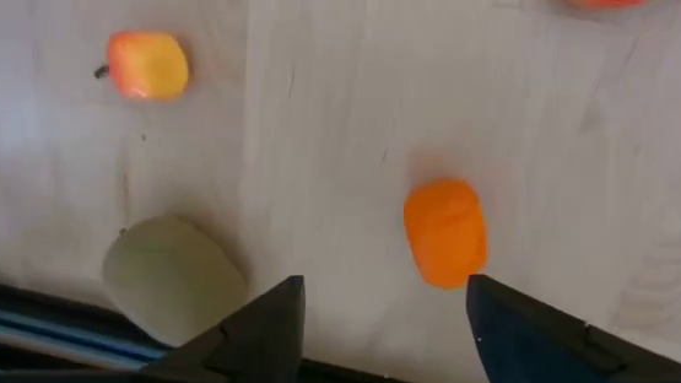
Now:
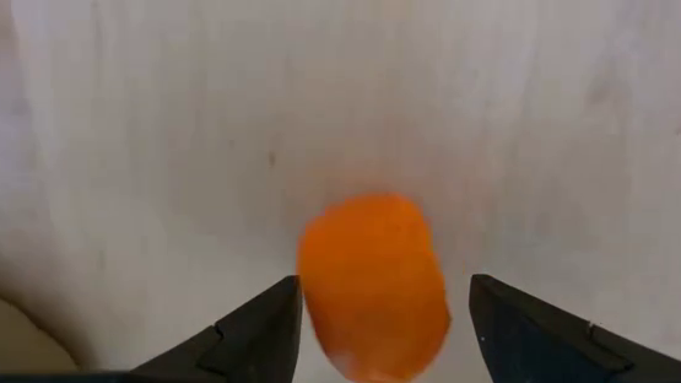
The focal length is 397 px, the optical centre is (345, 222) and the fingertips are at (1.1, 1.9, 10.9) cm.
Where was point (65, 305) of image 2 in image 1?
[241, 242]
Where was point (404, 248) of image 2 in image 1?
[463, 211]
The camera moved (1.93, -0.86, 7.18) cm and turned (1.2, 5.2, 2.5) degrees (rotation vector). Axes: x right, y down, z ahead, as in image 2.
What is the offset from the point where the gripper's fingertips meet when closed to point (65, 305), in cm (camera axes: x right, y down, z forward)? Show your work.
In image 1: (241, 242)
Lens distortion: small
With the camera's turn undone = (241, 242) rotated by (-1.2, -5.2, -2.5) degrees = (202, 256)
Shift in x = 202 − 65 = 137 px
Pixels from centre = 202 − 345 = -143 px
Depth = (focal length × move right − pixels from centre × move ahead) / shift = (397 × 1.93 − (-143) × 7.18) / 137 = (766.21 − (-1026.74)) / 137 = 1792.95 / 137 = 13.1 cm
Right of the camera ≈ -9.4 cm
Down from the camera ≈ 2.8 cm
Offset = (right, down, depth) − fingertips = (-9.4, 2.8, 13.1) − (1.1, 1.9, 10.9) = (-10.5, 0.9, 2.2) cm
Between the fingers? no
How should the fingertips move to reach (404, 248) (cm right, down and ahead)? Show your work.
In image 1: (463, 211)
Lens distortion: small
With the camera's turn undone = (463, 211) rotated by (-1.2, -5.2, -2.5) degrees = (424, 215)
Shift in y = 215 − 248 = -33 px
Pixels from centre = 215 − 222 = -7 px
Depth = (focal length × move down − pixels from centre × move ahead) / shift = (397 × (-0.86) − (-7) × 7.18) / (-33) = (-341.42 − (-50.26)) / (-33) = -291.16 / (-33) = 8.8 cm
Right of the camera = (x − centre x) × depth / focal length = (404 − 345) × 8.8 / 397 = 1.3 cm
Down from the camera = (y − centre y) × depth / focal length = (248 − 222) × 8.8 / 397 = 0.6 cm
Offset = (right, down, depth) − fingertips = (1.3, 0.6, 8.8) − (1.1, 1.9, 10.9) = (0.2, -1.3, -2.1) cm
Between the fingers? no
